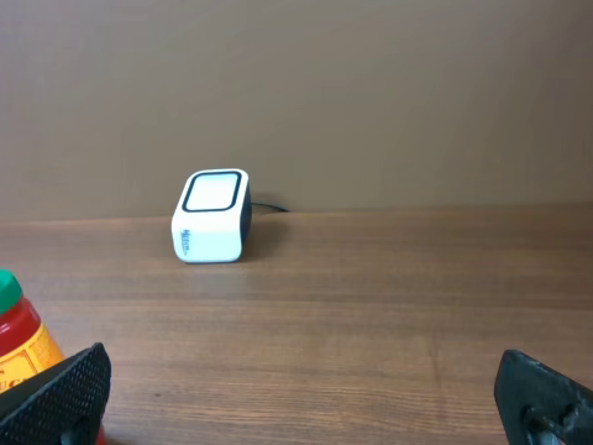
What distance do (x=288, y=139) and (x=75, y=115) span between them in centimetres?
33.0

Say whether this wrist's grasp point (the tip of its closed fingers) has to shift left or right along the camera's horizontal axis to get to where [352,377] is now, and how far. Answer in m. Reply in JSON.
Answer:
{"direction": "right", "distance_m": 0.045}

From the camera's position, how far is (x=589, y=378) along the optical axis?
304 millimetres

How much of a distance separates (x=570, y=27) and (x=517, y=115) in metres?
0.115

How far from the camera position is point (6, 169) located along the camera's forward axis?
673mm

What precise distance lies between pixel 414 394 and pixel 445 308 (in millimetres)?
117

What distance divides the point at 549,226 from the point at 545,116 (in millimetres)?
149

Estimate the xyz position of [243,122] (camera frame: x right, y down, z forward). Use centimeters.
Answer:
(-7.7, -14.6, 58.9)

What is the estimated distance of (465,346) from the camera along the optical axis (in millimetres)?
348

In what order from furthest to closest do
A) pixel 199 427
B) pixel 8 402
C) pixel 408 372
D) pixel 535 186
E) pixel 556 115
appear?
pixel 535 186 → pixel 556 115 → pixel 408 372 → pixel 199 427 → pixel 8 402

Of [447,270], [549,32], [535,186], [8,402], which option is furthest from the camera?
[535,186]

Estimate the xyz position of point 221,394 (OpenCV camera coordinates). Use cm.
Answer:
(-6.0, 13.9, 32.4)

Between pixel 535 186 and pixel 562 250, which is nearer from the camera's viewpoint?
pixel 562 250

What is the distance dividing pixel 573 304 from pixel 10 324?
17.92 inches

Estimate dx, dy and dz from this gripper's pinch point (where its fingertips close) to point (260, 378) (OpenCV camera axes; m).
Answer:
(-0.032, 0.096, 0.240)

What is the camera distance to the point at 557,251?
0.468 meters

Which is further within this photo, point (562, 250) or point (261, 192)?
point (261, 192)

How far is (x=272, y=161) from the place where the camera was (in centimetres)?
61.0

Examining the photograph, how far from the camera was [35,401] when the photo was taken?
70 mm

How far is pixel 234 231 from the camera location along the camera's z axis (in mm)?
496

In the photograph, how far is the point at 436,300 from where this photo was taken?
40.9 cm

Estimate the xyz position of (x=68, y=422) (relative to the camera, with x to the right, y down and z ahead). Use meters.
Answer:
(-0.046, 0.040, 0.080)

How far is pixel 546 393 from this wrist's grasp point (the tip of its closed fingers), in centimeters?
5.0

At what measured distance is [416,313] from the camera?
39.3 cm

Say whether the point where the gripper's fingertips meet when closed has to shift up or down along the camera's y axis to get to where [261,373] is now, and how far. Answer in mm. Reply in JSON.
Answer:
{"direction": "down", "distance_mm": 94}

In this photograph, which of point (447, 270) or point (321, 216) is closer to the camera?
point (447, 270)

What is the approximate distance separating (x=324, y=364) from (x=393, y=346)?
0.065m
